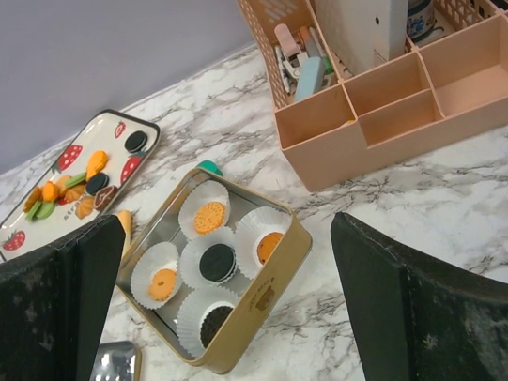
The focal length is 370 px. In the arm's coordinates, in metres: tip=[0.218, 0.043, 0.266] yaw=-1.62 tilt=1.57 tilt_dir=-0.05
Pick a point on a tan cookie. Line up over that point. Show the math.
Tan cookie: pixel (265, 242)
Where the gripper would land: (369, 362)
Error right in the image ≈ -0.084 m
Error up in the image ≈ 0.136 m
Image right, in the arm's axes = (cos(yaw), sin(yaw)) = (cos(-1.62), sin(-1.62)) = (-0.049, -0.999)
Image up, in the arm's axes = (-sin(yaw), cos(yaw)) = (0.999, -0.049)
Move = error right × image right + error up × image up = -0.084 × (-0.049, -0.999) + 0.136 × (0.999, -0.049) = (0.140, 0.077) m
New position = tip + move = (0.218, 0.043) + (0.140, 0.077) = (0.358, 0.120) m
Distance to move = √(0.140² + 0.077²) = 0.160 m
Lined up before the move (within 0.02 m)? 0.160 ≥ 0.02, so no
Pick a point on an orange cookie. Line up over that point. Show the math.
Orange cookie: pixel (208, 219)
Where the gripper would land: (369, 362)
Error right in the image ≈ -0.157 m
Error up in the image ≈ 0.186 m
Image right, in the arm's axes = (cos(yaw), sin(yaw)) = (cos(-1.62), sin(-1.62)) = (-0.049, -0.999)
Image up, in the arm's axes = (-sin(yaw), cos(yaw)) = (0.999, -0.049)
Move = error right × image right + error up × image up = -0.157 × (-0.049, -0.999) + 0.186 × (0.999, -0.049) = (0.194, 0.148) m
New position = tip + move = (0.218, 0.043) + (0.194, 0.148) = (0.412, 0.191) m
Distance to move = √(0.194² + 0.148²) = 0.244 m
Lined up before the move (within 0.02 m)? 0.244 ≥ 0.02, so no
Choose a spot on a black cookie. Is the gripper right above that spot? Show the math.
Black cookie: pixel (217, 264)
Where the gripper would land: (369, 362)
Error right in the image ≈ -0.145 m
Error up in the image ≈ 0.122 m
Image right, in the arm's axes = (cos(yaw), sin(yaw)) = (cos(-1.62), sin(-1.62)) = (-0.049, -0.999)
Image up, in the arm's axes = (-sin(yaw), cos(yaw)) = (0.999, -0.049)
Move = error right × image right + error up × image up = -0.145 × (-0.049, -0.999) + 0.122 × (0.999, -0.049) = (0.129, 0.139) m
New position = tip + move = (0.218, 0.043) + (0.129, 0.139) = (0.347, 0.182) m
Distance to move = √(0.129² + 0.139²) = 0.190 m
Lined up (within 0.02 m)? 0.190 ≥ 0.02, so no
